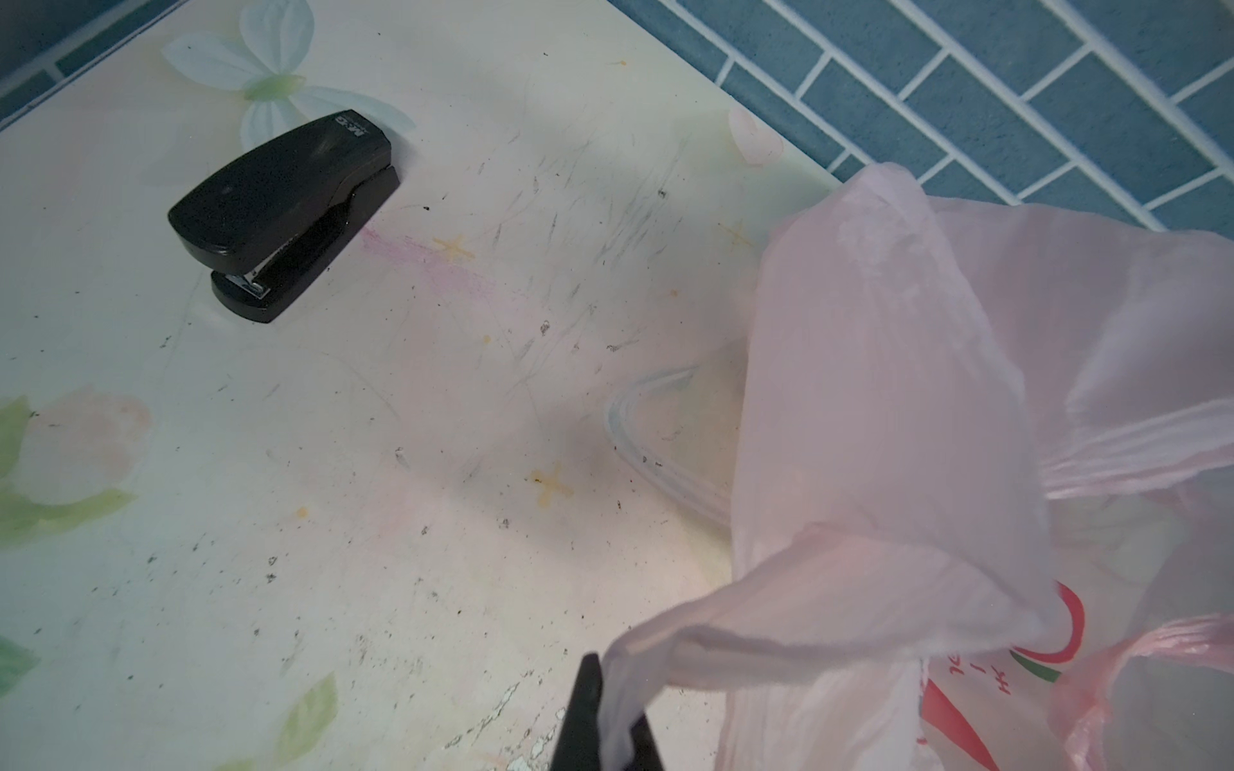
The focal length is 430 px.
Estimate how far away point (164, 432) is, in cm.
18.7
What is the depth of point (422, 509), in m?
0.211
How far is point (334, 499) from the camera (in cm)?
20.0
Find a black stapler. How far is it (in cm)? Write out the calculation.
Location: (286, 214)
Edges: (211, 272), (383, 131)
Size in pixels = √((383 - 211)² + (272 - 131)²) = 222 px
Physical size ≈ 10.1 cm
Depth = focal length · physical size / size in pixels = 430 · 10.1 / 222 = 19.6 cm
